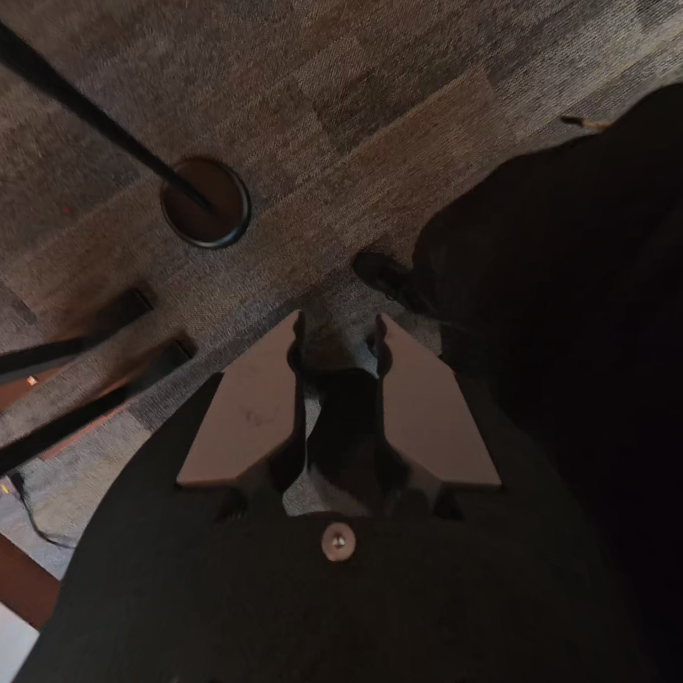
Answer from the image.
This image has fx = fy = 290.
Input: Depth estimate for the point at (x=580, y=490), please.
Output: The distance between the lens and the point at (x=580, y=490) is 14.3 centimetres.
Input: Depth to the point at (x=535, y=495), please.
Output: The depth at the point at (x=535, y=495) is 6.0 centimetres.
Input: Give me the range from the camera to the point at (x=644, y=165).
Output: The depth at the point at (x=644, y=165) is 15.7 centimetres.
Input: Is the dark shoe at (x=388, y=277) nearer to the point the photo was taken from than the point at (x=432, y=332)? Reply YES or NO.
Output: YES
